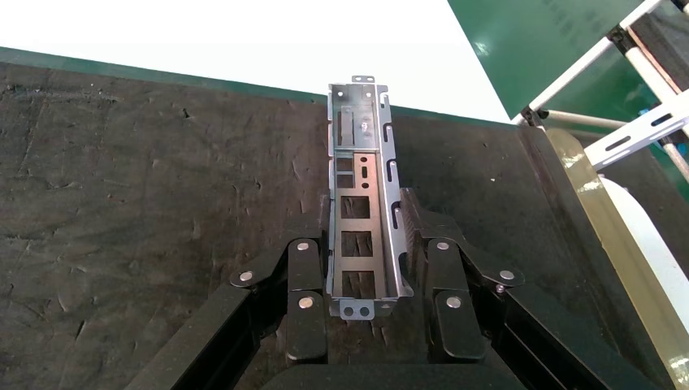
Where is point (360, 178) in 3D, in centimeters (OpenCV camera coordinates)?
(0.8, -1.1, 18.1)

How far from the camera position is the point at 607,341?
0.22 metres

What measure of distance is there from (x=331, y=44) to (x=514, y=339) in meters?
0.41

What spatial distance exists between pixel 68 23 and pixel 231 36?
0.14m

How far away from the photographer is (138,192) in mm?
161

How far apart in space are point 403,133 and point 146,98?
158 mm

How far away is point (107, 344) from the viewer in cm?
13.0

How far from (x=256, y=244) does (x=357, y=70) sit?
1.070ft

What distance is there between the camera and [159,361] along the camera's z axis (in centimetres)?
7.7

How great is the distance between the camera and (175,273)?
15.1cm

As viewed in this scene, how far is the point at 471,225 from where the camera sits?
0.23 m

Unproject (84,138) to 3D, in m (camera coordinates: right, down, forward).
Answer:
(-0.122, -0.028, 0.164)

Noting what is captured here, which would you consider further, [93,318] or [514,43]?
[514,43]

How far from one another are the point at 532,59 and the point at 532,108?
2.593ft

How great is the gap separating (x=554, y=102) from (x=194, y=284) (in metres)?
1.12

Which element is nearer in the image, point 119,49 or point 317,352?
point 317,352

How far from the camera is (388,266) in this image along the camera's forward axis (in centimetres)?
15.5

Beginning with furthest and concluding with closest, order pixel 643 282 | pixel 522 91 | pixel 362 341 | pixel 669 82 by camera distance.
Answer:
pixel 522 91 → pixel 669 82 → pixel 643 282 → pixel 362 341

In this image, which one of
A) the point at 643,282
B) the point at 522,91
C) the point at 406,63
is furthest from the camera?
the point at 522,91

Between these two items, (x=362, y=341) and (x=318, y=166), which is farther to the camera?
(x=318, y=166)

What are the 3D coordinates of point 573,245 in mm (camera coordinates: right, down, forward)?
(163, 33, 251)

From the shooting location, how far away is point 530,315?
0.297 ft

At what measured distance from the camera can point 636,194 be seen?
3.431ft
